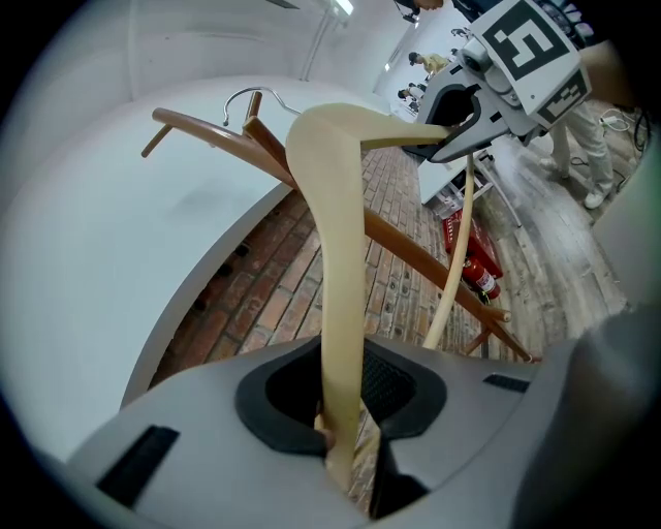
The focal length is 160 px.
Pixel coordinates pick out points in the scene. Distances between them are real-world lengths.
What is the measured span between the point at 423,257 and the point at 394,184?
3.150ft

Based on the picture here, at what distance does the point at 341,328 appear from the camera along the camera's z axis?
86mm

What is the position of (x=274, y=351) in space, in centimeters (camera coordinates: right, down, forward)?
(-3.2, 4.9, 7.6)

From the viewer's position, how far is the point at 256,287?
0.393 meters

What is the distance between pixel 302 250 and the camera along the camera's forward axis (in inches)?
19.35

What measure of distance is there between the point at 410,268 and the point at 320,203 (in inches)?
26.52

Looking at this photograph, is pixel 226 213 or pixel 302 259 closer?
pixel 226 213

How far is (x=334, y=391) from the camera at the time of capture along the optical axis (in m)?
0.078

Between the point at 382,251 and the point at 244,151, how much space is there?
0.580 m

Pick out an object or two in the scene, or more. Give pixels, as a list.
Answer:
- hook [249, 89]

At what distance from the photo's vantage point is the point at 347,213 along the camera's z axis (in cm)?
9.4

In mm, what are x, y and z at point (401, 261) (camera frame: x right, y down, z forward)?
(300, -2, 652)

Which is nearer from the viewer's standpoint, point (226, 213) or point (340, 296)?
point (340, 296)

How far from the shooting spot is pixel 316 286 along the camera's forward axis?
459mm

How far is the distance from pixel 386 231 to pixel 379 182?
0.861 m

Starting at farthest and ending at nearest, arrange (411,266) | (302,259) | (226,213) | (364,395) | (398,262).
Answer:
(398,262)
(302,259)
(226,213)
(411,266)
(364,395)

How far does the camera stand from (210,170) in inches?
12.45

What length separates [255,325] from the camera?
0.353m
